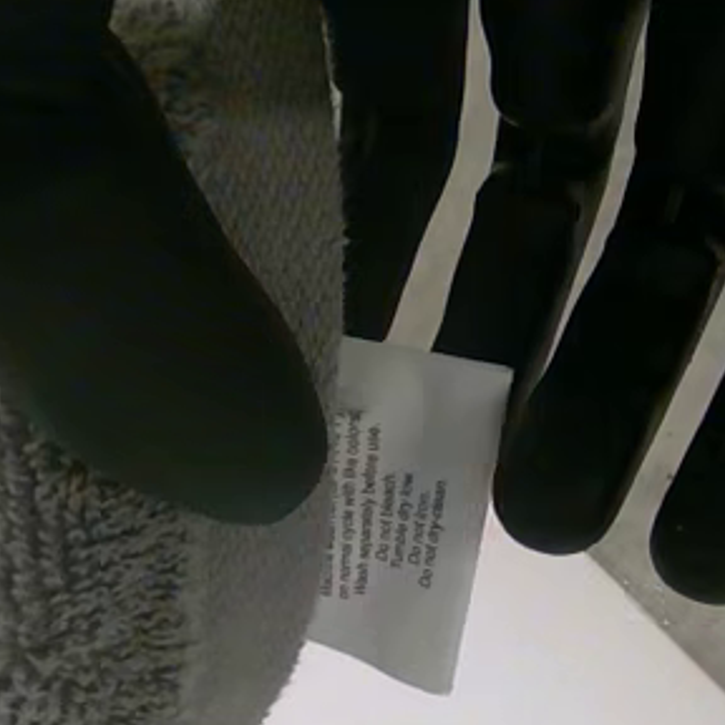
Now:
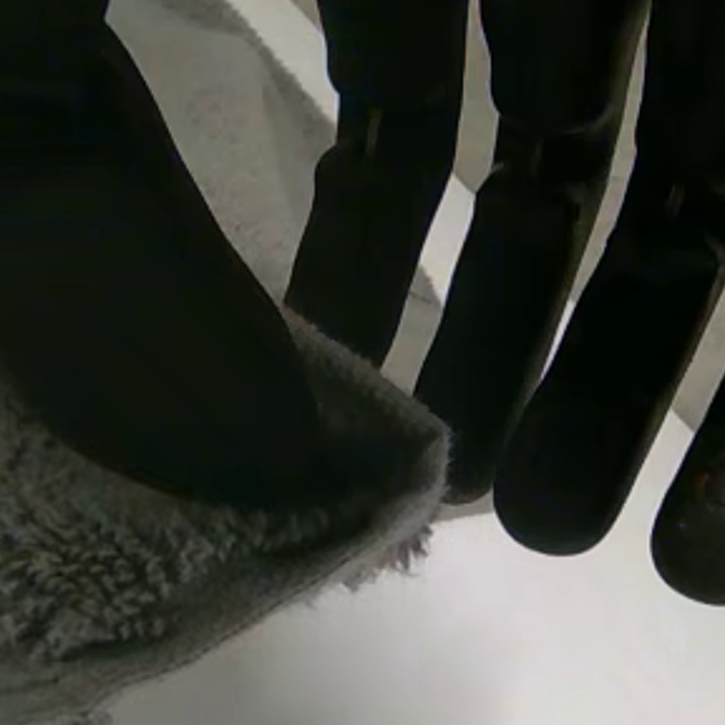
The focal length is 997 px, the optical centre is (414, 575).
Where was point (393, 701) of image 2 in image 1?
out of view
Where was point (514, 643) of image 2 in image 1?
out of view
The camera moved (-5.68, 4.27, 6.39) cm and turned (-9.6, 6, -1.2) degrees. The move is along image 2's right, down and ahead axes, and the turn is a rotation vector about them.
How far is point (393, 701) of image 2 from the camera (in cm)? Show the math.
In image 1: out of view, so can't triangulate
Estimated depth ≈ 23.6 cm
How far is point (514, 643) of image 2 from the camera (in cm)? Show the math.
In image 1: out of view, so can't triangulate
Estimated depth ≈ 29.3 cm
